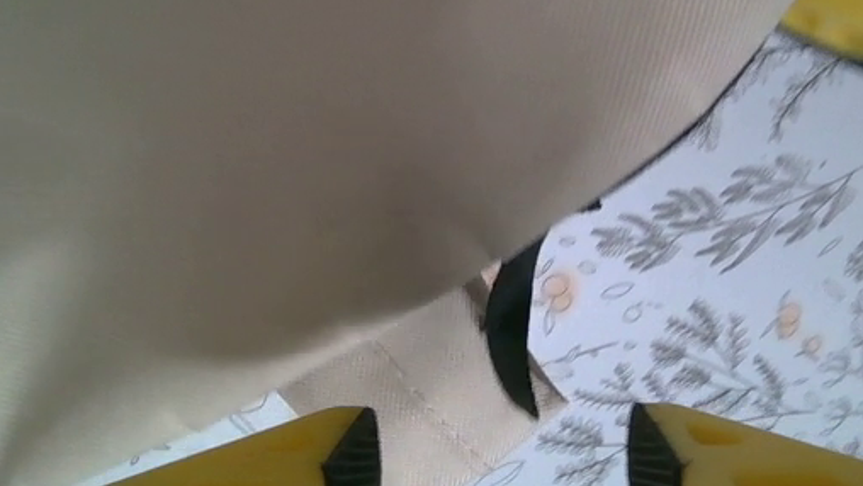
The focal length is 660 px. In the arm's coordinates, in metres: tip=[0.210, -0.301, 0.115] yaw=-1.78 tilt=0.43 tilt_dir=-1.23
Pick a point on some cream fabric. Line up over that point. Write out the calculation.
Cream fabric: pixel (299, 46)
Spot straight below the gripper: (370, 238)
Offset right in the picture: about -0.017 m
Offset up in the picture: about 0.054 m
Picture right, in the arm's axes = (cos(yaw), sin(yaw)) = (cos(-1.78), sin(-1.78)) = (-0.208, -0.978)
Picture up, in the arm's axes = (-sin(yaw), cos(yaw)) = (0.978, -0.208)
Move = offset right * picture right + offset up * picture up = -0.017 * (-0.208, -0.978) + 0.054 * (0.978, -0.208) = (0.056, 0.005) m
Target = tip + move = (0.210, -0.301) + (0.056, 0.005) = (0.266, -0.296) m
Length of the move = sqrt(0.056^2 + 0.005^2) = 0.056 m
Lined up to begin with (within 0.02 m)? 0.056 >= 0.02, so no
